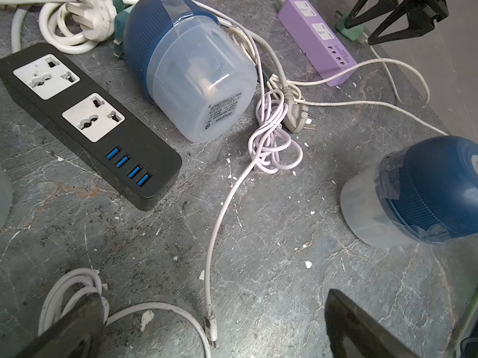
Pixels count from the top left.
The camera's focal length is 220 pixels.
**Question:** Whether the black power strip at (49, 86) is to the gripper's right. Return JSON.
**Answer:** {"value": false}

**Question:** What is the depth gap between the gripper fingertips and the purple power strip at (319, 43), along the approach direction only, in meters? Return JSON.
**Answer:** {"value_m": 0.348}

**Question:** In order to align with the purple power strip at (319, 43), should the arm translate left or right? Return JSON.
**Answer:** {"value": "right"}

**Question:** Homework: given the wrist camera view, must the robot's hand move up or down to point directly at the purple power strip at (319, 43)? Return JSON.
**Answer:** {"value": "up"}

